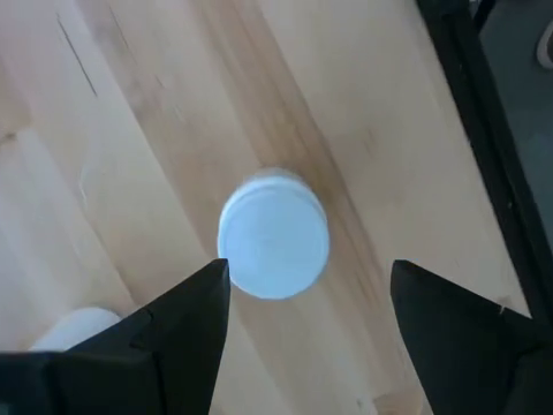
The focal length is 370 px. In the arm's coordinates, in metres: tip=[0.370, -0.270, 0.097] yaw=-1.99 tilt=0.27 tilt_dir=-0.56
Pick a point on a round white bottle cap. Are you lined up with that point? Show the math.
Round white bottle cap: at (273, 232)
Spot straight below the gripper: (309, 269)
Error right in the image ~ -0.012 m
Error up in the image ~ 0.012 m
Image right, in the arm's axes = (cos(yaw), sin(yaw)) = (cos(-1.99), sin(-1.99)) = (-0.407, -0.913)
Image up, in the arm's axes = (-sin(yaw), cos(yaw)) = (0.913, -0.407)
Move = error right * image right + error up * image up = -0.012 * (-0.407, -0.913) + 0.012 * (0.913, -0.407) = (0.016, 0.006) m
Target = tip + move = (0.370, -0.270) + (0.016, 0.006) = (0.386, -0.264) m
Length of the move = sqrt(0.016**2 + 0.006**2) = 0.017 m
Lined up (within 0.02 m)? 0.017 < 0.02, so yes
